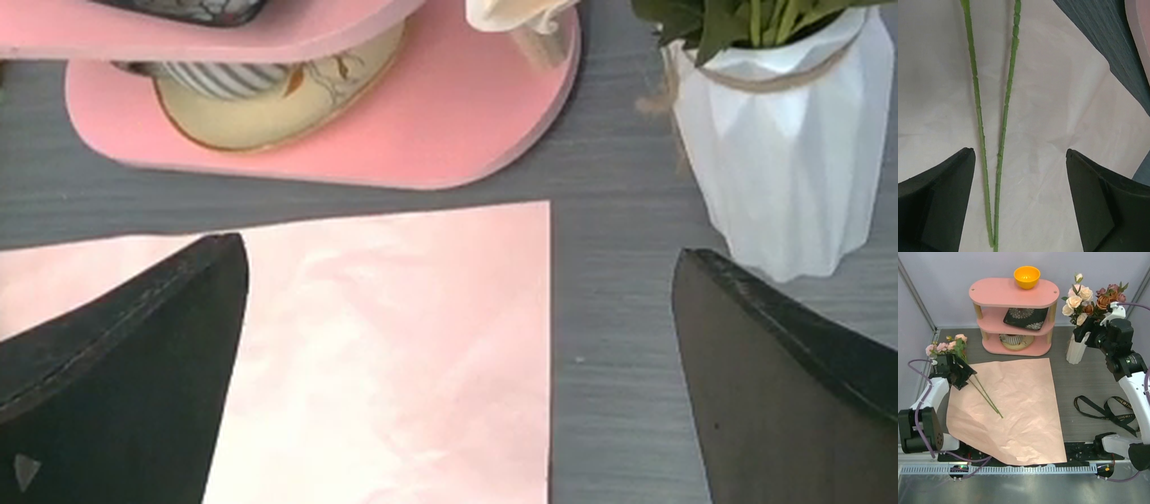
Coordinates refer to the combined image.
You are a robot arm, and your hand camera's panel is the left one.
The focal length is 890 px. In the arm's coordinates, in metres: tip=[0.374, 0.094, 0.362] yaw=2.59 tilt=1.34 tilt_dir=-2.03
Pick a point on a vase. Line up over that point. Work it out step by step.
Vase: at (787, 141)
Where the gripper would land: (709, 473)
Error right in the picture: about 0.058 m
Error up in the picture: about 0.086 m
Picture right, in the arm's axes = (cos(yaw), sin(yaw)) = (cos(2.59), sin(2.59)) = (-0.852, 0.524)
Picture up, in the arm's axes = (-sin(yaw), cos(yaw)) = (-0.524, -0.852)
Move = error right * picture right + error up * picture up = 0.058 * (-0.852, 0.524) + 0.086 * (-0.524, -0.852) = (-0.094, -0.043) m
New position = tip + move = (0.374, 0.094) + (-0.094, -0.043) = (0.280, 0.051) m
Length of the move = sqrt((-0.094)^2 + (-0.043)^2) = 0.103 m
Already lined up (within 0.02 m)? 0.103 >= 0.02, so no
